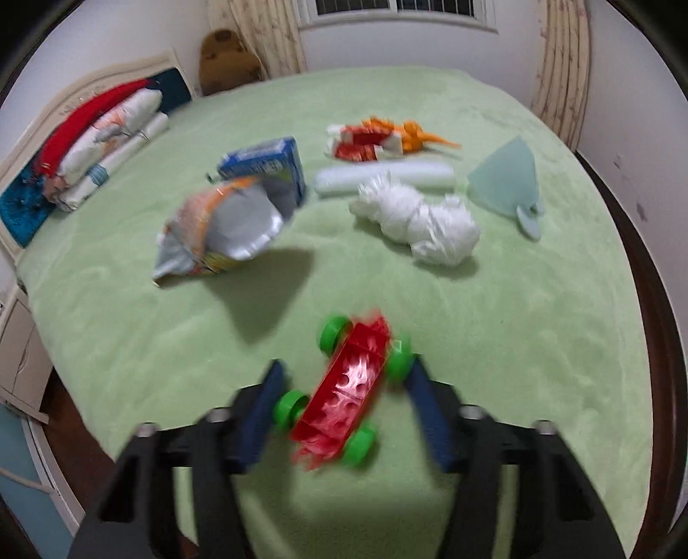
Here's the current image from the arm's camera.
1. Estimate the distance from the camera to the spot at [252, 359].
5.1 inches.
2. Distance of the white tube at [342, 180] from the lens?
8.0 inches.
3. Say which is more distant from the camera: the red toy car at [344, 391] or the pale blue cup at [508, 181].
The pale blue cup.
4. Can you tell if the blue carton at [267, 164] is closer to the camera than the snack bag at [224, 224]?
No.
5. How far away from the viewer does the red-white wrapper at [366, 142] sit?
9.5 inches.
